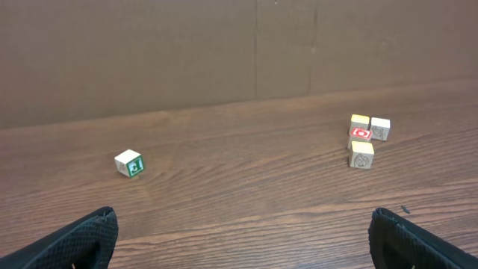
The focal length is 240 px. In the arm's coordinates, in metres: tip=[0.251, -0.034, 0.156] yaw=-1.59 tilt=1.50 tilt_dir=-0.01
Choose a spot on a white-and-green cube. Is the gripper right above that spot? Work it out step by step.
White-and-green cube: at (128, 162)
Where the gripper would land: below the picture
Error right in the picture ≈ -0.174 m
Error up in the picture ≈ 0.232 m
Picture right, in the arm's axes = (cos(yaw), sin(yaw)) = (cos(-1.59), sin(-1.59)) = (-0.019, -1.000)
Picture up, in the arm's axes = (-sin(yaw), cos(yaw)) = (1.000, -0.019)
Move = error right × picture right + error up × picture up = -0.174 × (-0.019, -1.000) + 0.232 × (1.000, -0.019) = (0.235, 0.170) m
New position = tip + move = (0.251, -0.034) + (0.235, 0.170) = (0.486, 0.136) m
Distance to move = √(0.235² + 0.170²) = 0.290 m
Lined up (within 0.02 m)? 0.290 ≥ 0.02, so no
